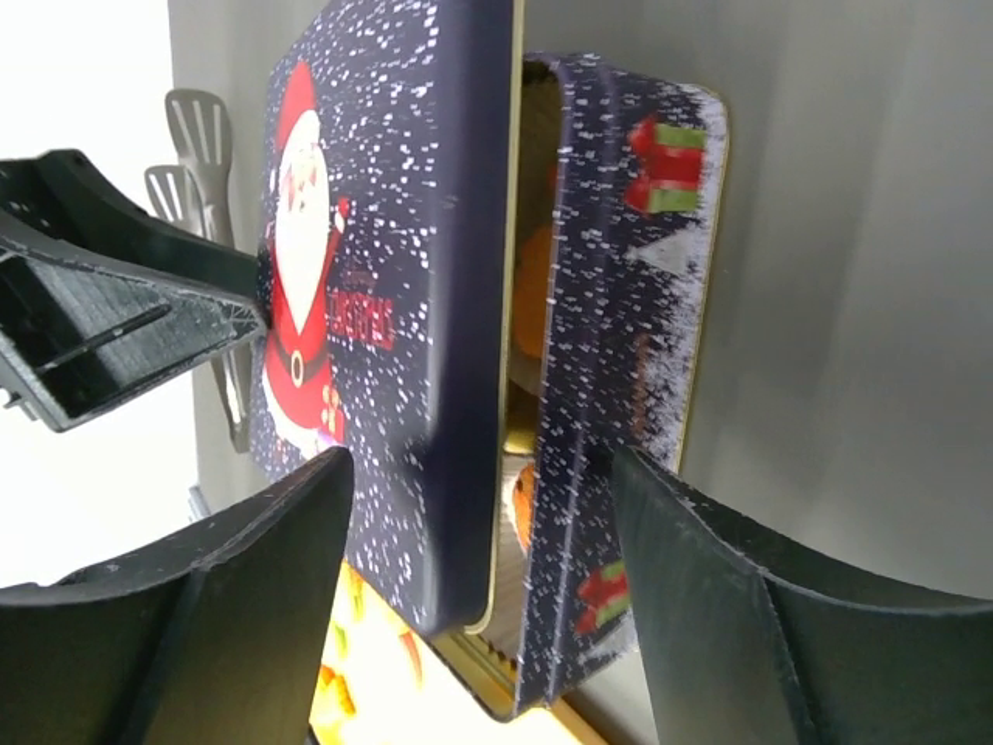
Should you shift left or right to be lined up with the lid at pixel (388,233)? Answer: left
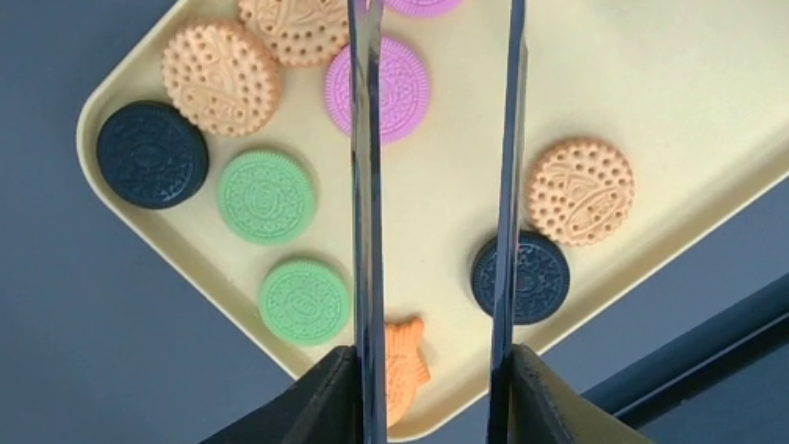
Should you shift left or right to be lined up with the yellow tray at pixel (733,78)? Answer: right
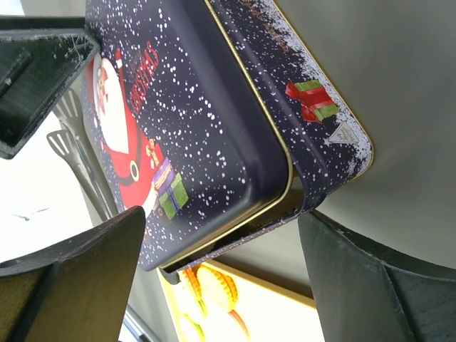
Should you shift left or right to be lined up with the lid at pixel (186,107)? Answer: left
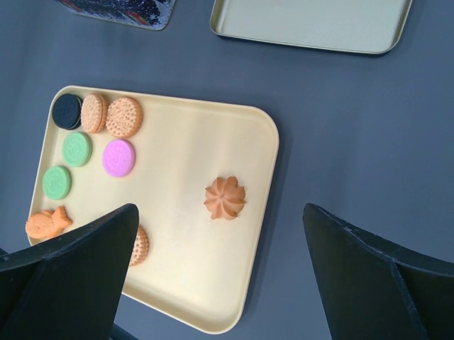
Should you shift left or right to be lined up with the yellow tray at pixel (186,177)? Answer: left
